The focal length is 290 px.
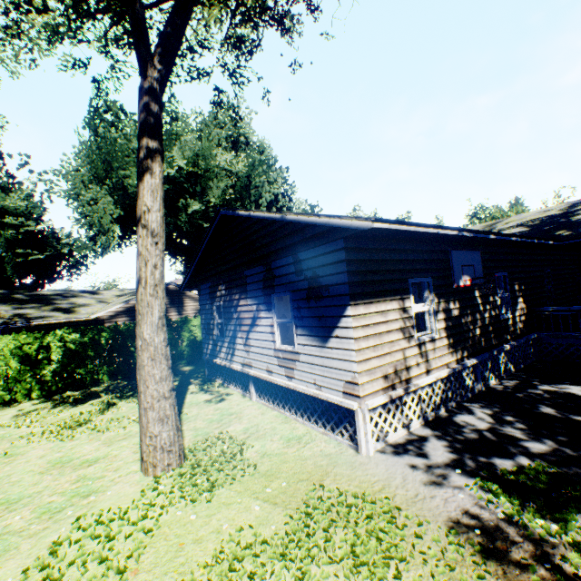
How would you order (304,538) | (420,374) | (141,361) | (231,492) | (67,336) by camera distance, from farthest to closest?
(67,336) → (420,374) → (141,361) → (231,492) → (304,538)

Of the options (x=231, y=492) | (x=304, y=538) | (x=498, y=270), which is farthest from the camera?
(x=498, y=270)

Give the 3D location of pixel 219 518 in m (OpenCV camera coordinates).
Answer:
(-1.12, 3.60, 4.58)

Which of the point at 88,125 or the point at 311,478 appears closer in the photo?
the point at 311,478

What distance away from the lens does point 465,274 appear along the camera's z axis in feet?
26.5

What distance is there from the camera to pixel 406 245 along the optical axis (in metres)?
7.26

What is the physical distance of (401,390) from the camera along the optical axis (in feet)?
21.3

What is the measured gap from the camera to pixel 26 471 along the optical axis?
264 inches

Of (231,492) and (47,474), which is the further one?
(47,474)

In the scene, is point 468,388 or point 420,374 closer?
point 420,374

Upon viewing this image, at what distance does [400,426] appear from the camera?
709cm

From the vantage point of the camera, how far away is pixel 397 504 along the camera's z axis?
451 cm

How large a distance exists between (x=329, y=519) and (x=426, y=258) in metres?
6.24

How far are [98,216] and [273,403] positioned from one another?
24548 millimetres

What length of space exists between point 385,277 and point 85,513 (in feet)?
23.7

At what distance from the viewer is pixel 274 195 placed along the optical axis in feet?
94.5

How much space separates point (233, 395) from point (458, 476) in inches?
307

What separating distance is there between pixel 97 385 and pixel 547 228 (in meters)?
22.0

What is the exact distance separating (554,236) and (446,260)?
6.15 metres

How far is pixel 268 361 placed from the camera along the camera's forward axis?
898cm

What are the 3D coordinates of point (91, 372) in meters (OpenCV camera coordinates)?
(-9.94, 4.10, 14.49)

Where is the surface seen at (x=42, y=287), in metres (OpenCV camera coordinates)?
(-37.71, -0.48, 44.12)

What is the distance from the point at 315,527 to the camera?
4.14 m
